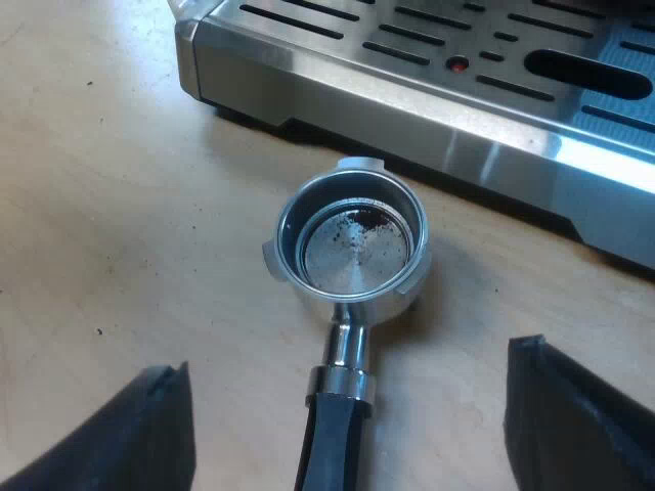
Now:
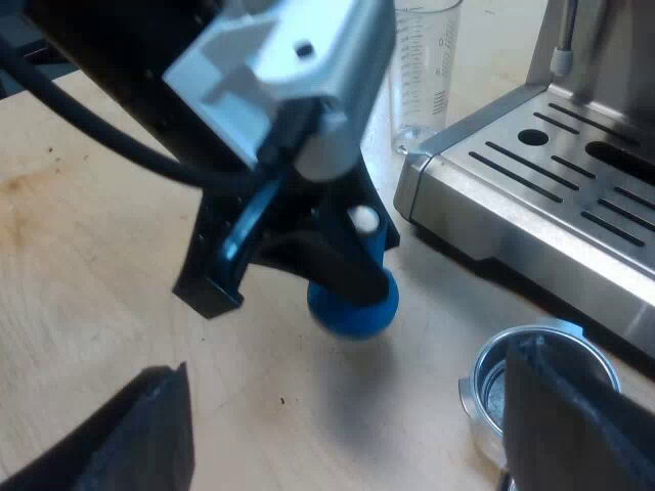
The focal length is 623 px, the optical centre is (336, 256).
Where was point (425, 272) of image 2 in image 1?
[233, 153]
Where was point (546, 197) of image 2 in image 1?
[326, 37]
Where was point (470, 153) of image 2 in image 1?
[241, 7]
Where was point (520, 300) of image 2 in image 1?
[335, 156]
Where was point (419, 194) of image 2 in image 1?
[199, 68]
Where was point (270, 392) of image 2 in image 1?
[85, 326]
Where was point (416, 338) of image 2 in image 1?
[233, 225]
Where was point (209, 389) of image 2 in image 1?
[16, 342]
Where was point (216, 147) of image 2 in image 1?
out of view
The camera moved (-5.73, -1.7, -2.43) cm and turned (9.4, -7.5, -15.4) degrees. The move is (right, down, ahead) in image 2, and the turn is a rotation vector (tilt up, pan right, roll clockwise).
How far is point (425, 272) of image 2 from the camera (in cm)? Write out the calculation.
Match in image 1: (233, 153)
Lens distortion: small
Without the rotation = (233, 153) rotated by (-9.4, 7.5, 15.4) degrees = (332, 243)
Disparity in x = 332 − 425 = -93 px
Pixels from centre = 332 − 336 = -4 px
Depth = (focal length × move right − pixels from centre × move ahead) ÷ disparity = (623 × (-5.73) − (-4) × (-2.43)) ÷ (-93) = (-3569.79 − 9.72) ÷ (-93) = -3579.51 ÷ (-93) = 38.5 cm
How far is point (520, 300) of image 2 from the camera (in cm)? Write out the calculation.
Match in image 1: (335, 156)
Lens distortion: small
Without the rotation = (335, 156) rotated by (-9.4, 7.5, 15.4) degrees = (429, 272)
Disparity in x = 429 − 520 = -91 px
Pixels from centre = 429 − 336 = 93 px
Depth = (focal length × move right − pixels from centre × move ahead) ÷ disparity = (623 × (-5.73) − 93 × (-2.43)) ÷ (-91) = (-3569.79 − (-225.99)) ÷ (-91) = -3343.8 ÷ (-91) = 36.7 cm
